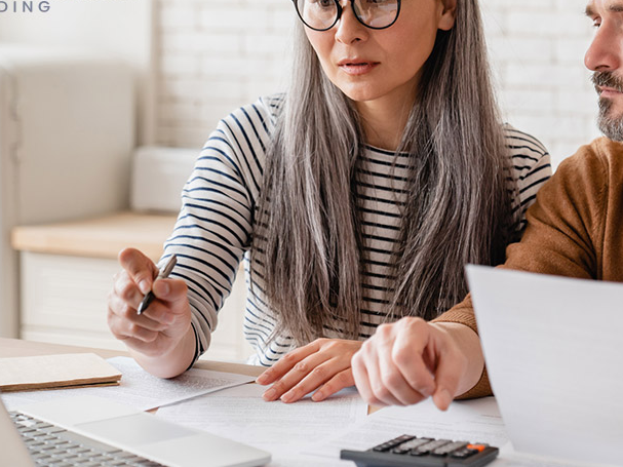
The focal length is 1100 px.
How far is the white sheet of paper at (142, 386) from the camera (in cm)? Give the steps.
Endpoints: (2, 396), (252, 377)
True span ~ 33.3 cm
Span in pixels = sqrt((252 - 2)**2 + (396 - 377)**2) = 251 px
Depth = focal length * true span / span in pixels = 1100 * 33.3 / 251 = 145.9 cm
